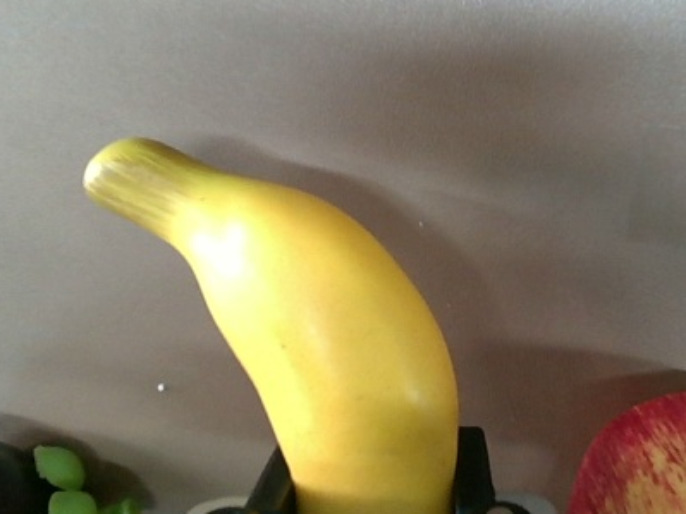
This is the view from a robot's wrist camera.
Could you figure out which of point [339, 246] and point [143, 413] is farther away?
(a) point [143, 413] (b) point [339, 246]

(a) point [143, 413]

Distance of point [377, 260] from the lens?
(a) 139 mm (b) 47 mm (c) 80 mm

(a) 139 mm

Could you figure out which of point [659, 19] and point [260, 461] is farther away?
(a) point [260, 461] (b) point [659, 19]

(a) point [260, 461]

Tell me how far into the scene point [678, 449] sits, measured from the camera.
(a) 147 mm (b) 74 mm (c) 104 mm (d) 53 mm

(a) 147 mm

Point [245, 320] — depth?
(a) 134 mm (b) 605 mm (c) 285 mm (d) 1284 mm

(a) 134 mm

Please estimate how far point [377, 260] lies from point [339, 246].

9 mm.

